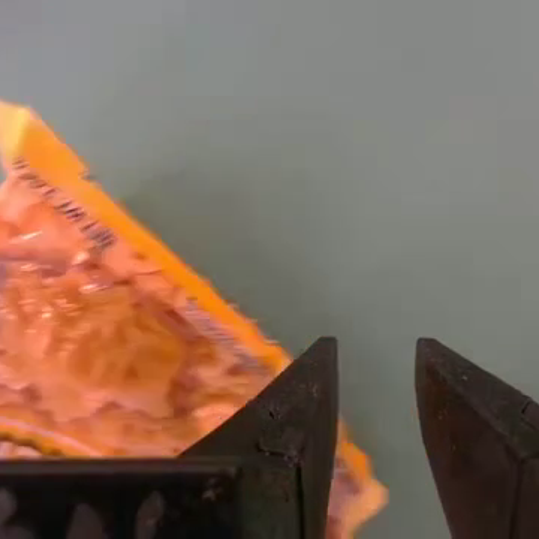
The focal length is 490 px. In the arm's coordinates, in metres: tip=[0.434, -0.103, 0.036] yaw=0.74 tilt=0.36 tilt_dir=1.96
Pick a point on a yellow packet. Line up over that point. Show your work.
Yellow packet: pixel (48, 343)
Going straight down, the gripper lands at: (350, 335)
Offset right in the image ≈ -0.068 m
Offset up in the image ≈ 0.006 m
Image right, in the arm's axes = (cos(yaw), sin(yaw)) = (cos(0.74), sin(0.74)) = (0.738, 0.674)
Image up, in the arm's axes = (-sin(yaw), cos(yaw)) = (-0.674, 0.738)
Move = offset right * image right + offset up * image up = -0.068 * (0.738, 0.674) + 0.006 * (-0.674, 0.738) = (-0.054, -0.041) m
Goal = tip + move = (0.434, -0.103) + (-0.054, -0.041) = (0.380, -0.144) m
Length of the move = sqrt((-0.054)^2 + (-0.041)^2) = 0.068 m
Already lined up (within 0.02 m)? 0.068 >= 0.02, so no
